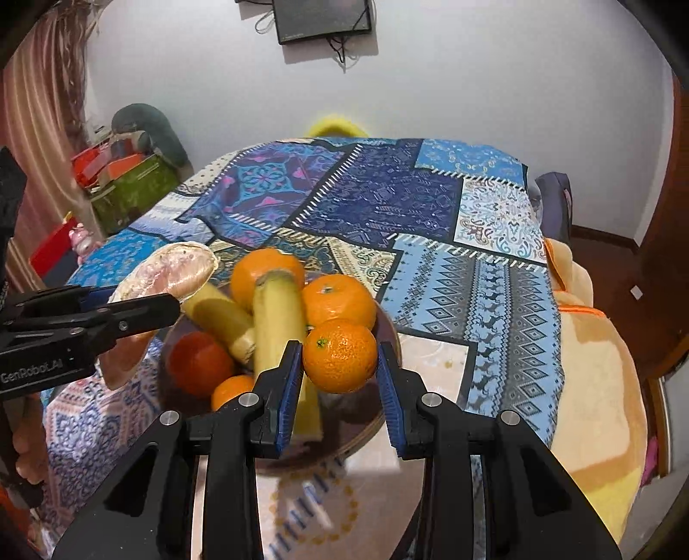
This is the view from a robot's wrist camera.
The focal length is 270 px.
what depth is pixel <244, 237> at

34.1 cm

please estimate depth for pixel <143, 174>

108.7 cm

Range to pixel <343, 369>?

10.4 cm

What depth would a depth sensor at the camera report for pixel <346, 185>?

40.5 cm

